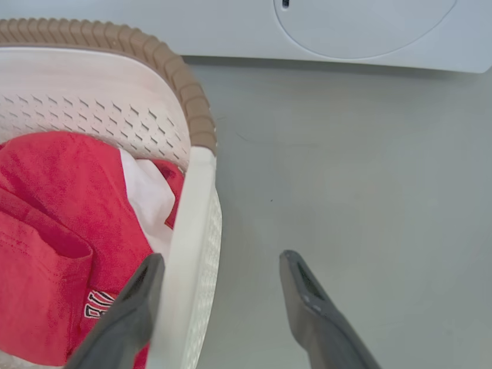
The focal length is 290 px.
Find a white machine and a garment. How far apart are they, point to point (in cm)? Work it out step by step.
White machine: at (434, 34), depth ≈ 19.0 cm
Garment: at (43, 261), depth ≈ 18.0 cm
Difference across the image ≈ 30.1 cm
Depth difference = 19.0 − 18.0 = 1.0 cm
Straight-line distance = √(difference across the image² + depth difference²) = √(30.1² + 1.0²) = 30.1 cm
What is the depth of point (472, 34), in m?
0.18
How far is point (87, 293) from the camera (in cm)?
18.6
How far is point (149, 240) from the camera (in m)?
0.19
